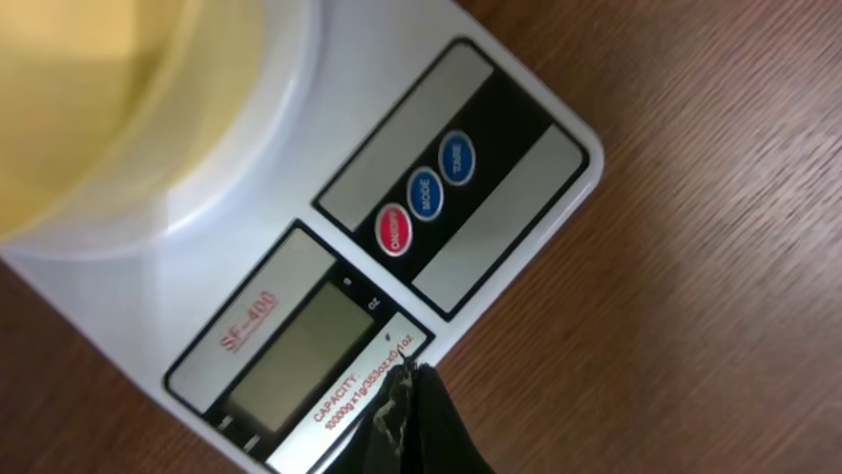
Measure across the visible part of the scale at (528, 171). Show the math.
True size ~ 15.3 cm
Opposite edges: (139, 388), (491, 36)
Apparent size = sqrt((491 - 139)**2 + (388 - 36)**2) = 498 px
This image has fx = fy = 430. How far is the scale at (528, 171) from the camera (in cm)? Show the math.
Distance from the camera = focal length * true size / apparent size = 430 * 15.3 / 498 = 13.2 cm
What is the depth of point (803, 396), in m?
0.14
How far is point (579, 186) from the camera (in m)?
0.13
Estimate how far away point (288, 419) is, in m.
0.13
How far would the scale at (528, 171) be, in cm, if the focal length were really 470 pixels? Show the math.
Distance from the camera = focal length * true size / apparent size = 470 * 15.3 / 498 = 14.4 cm
